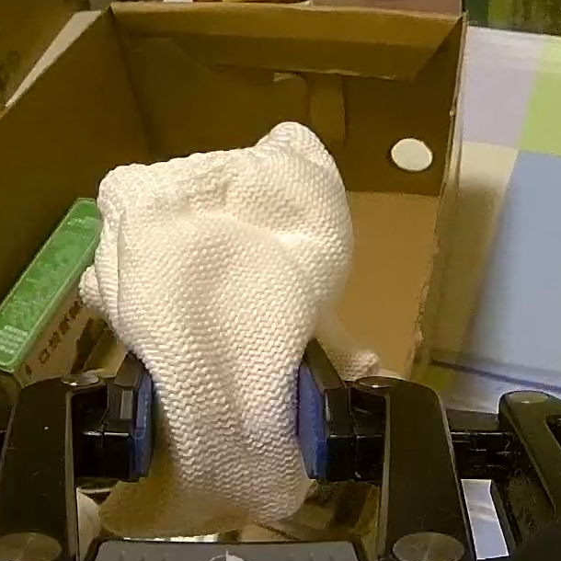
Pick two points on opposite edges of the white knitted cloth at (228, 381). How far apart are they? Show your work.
Actual size ≈ 7.8 cm
Edges: (205, 152), (243, 528)
Size in the image = √((243 - 205)² + (528 - 152)²) = 378 px
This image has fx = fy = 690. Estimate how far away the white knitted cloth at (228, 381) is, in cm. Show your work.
Distance from the camera = focal length × actual size / size in the image = 690 × 7.8 / 378 = 14.2 cm
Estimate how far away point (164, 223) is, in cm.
13.6
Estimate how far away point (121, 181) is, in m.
0.147
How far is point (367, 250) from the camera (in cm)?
39.8
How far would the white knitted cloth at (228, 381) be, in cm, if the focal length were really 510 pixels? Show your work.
Distance from the camera = focal length × actual size / size in the image = 510 × 7.8 / 378 = 10.5 cm
